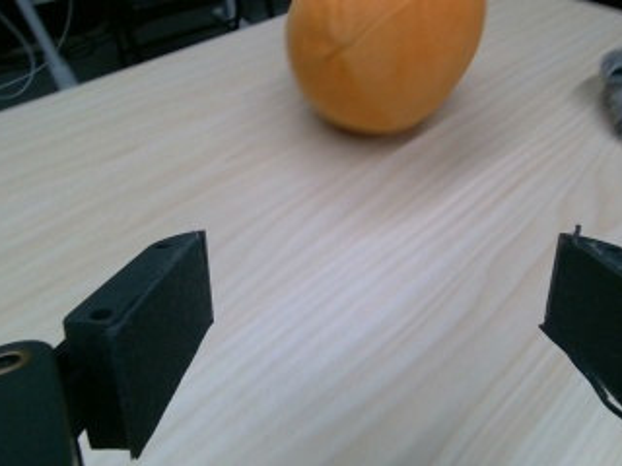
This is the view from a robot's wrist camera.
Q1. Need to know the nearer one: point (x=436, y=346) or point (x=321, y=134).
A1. point (x=436, y=346)

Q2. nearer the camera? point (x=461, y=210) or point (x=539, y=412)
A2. point (x=539, y=412)

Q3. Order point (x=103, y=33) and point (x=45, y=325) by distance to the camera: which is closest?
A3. point (x=45, y=325)

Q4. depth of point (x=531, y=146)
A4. 0.264 m

